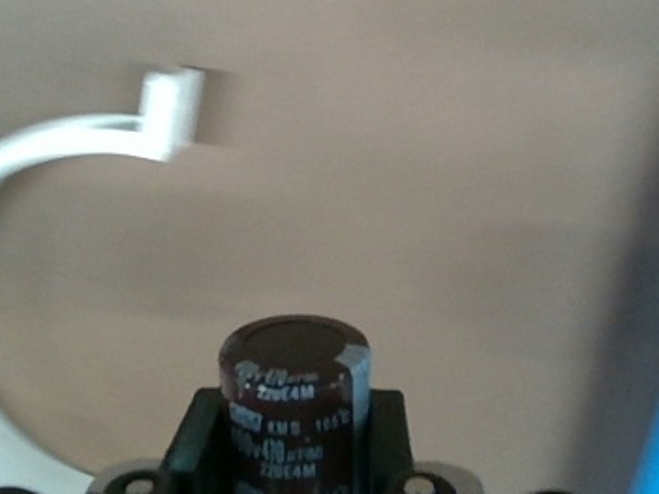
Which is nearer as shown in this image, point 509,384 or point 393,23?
point 393,23

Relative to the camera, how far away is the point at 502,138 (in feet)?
0.742

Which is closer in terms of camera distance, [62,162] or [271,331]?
[271,331]

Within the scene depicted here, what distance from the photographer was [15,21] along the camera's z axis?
22.5 cm

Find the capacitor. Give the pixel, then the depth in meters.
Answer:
(290, 446), 0.135 meters

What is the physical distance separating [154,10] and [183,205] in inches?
2.54

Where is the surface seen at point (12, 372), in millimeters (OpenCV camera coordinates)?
(-120, 47, 282)

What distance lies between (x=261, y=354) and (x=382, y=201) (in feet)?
0.354

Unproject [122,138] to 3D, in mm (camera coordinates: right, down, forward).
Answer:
(-60, -32, 212)

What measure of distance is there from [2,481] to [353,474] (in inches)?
7.34

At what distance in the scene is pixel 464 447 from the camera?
0.277 meters

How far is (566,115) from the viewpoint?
0.726ft

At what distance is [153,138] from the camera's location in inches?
8.25

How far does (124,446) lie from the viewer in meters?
0.291

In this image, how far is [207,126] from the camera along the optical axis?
0.766ft

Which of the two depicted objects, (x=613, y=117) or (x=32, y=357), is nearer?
(x=613, y=117)

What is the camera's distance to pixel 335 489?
0.461ft
